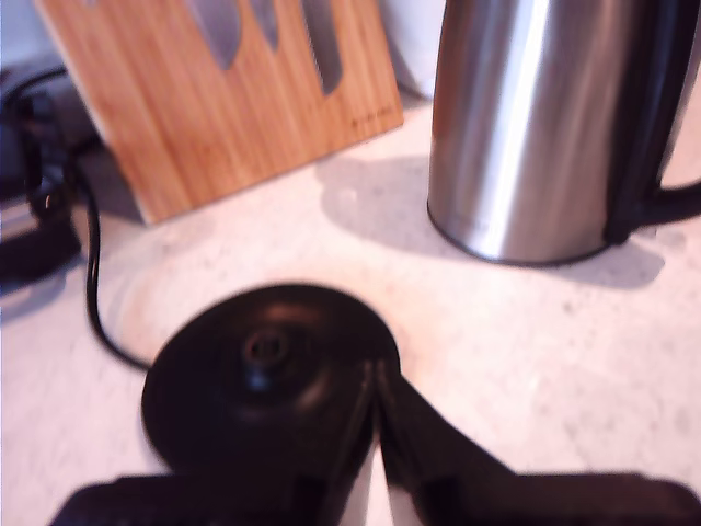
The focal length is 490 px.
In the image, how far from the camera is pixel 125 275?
39.5cm

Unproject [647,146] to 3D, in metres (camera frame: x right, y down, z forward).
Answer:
(0.175, -0.078, 0.306)

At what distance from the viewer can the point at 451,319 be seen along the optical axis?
334 mm

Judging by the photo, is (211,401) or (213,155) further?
(213,155)

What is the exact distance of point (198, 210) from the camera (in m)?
0.45

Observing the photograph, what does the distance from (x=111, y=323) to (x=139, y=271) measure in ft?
0.18

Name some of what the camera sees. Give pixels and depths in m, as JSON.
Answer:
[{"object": "kettle", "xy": [537, 132], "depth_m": 0.303}]

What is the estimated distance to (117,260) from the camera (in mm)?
410

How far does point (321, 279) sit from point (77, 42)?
0.845 ft

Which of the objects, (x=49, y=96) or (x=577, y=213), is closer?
(x=577, y=213)

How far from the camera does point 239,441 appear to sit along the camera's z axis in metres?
0.26

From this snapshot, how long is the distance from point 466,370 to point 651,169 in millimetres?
174

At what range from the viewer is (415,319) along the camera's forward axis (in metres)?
0.34

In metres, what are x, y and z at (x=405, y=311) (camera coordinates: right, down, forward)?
(0.030, 0.027, 0.343)

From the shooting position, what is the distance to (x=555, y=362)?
0.30 meters

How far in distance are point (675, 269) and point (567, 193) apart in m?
0.10

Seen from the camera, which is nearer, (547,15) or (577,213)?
(547,15)

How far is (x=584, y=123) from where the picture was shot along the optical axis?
0.967 feet
